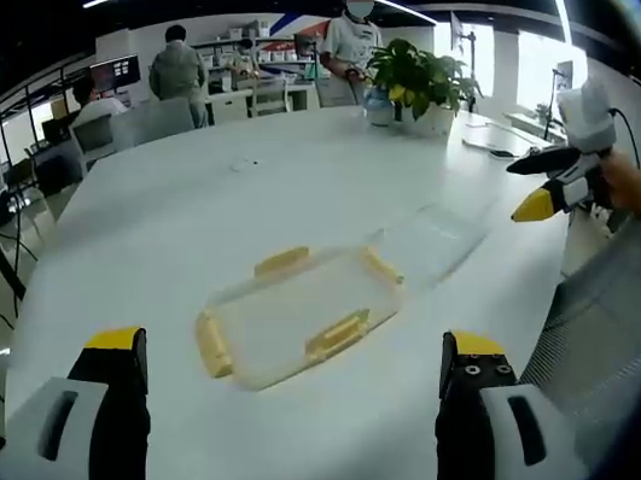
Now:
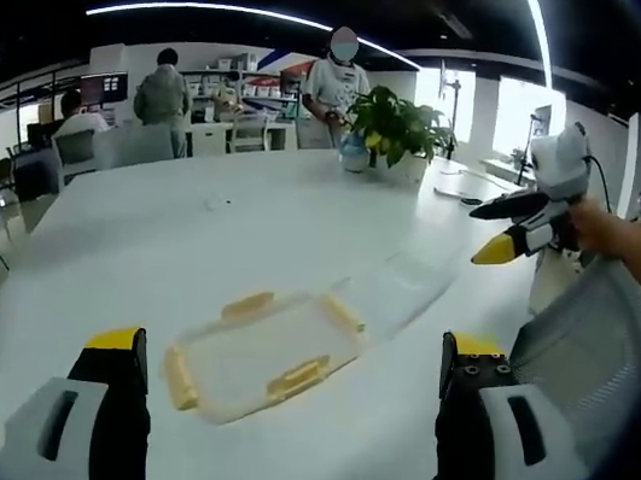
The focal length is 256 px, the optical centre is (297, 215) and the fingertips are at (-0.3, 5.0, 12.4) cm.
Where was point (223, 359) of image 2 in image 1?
[258, 320]
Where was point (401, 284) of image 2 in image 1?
[439, 233]
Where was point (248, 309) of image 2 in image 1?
[281, 266]
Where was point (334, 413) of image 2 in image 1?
[376, 371]
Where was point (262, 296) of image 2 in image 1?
[296, 251]
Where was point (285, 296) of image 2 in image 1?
[318, 250]
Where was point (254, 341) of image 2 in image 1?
[289, 299]
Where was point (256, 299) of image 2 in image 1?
[289, 255]
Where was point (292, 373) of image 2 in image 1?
[332, 330]
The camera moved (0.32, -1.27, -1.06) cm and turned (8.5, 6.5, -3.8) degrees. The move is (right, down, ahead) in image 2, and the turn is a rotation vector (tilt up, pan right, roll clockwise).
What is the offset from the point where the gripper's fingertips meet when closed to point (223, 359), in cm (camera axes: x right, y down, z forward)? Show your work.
Same point in image 1: (258, 320)
Lens distortion: too large to triangulate
Estimated depth: about 20.7 cm
Right of the camera: about -7.0 cm
Down from the camera: about 13.6 cm
Offset = (right, down, depth) - fingertips = (-7.0, 13.6, 20.7) - (-0.3, 5.0, 12.4) = (-6.7, 8.6, 8.3) cm
Between the fingers? no
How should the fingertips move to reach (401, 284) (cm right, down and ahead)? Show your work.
Same point in image 1: (439, 233)
Lens distortion: too large to triangulate
Estimated depth: about 33.6 cm
Right of the camera: about 14.9 cm
Down from the camera: about 9.8 cm
Offset = (right, down, depth) - fingertips = (14.9, 9.8, 33.6) - (-0.3, 5.0, 12.4) = (15.2, 4.8, 21.2) cm
Between the fingers? no
